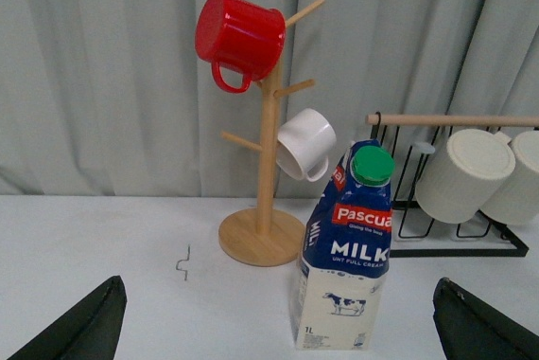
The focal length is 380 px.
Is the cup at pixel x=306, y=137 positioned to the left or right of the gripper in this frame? right
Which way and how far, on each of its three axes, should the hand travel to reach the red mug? left: 7 mm, up: 24 mm, forward: 307 mm
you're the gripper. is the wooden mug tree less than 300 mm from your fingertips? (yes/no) no
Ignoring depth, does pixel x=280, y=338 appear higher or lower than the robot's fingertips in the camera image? lower
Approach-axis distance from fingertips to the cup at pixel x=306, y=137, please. 367 mm
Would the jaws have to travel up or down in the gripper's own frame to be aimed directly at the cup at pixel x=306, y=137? down
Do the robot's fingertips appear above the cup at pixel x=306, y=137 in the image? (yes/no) no
